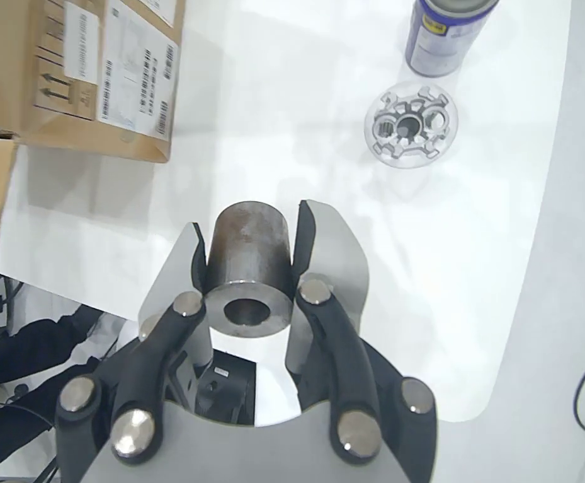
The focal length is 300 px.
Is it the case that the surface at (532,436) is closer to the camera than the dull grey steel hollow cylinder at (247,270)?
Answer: No
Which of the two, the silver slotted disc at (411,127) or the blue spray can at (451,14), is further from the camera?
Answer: The silver slotted disc, I'd say.
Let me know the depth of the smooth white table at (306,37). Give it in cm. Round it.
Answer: Approximately 27 centimeters.
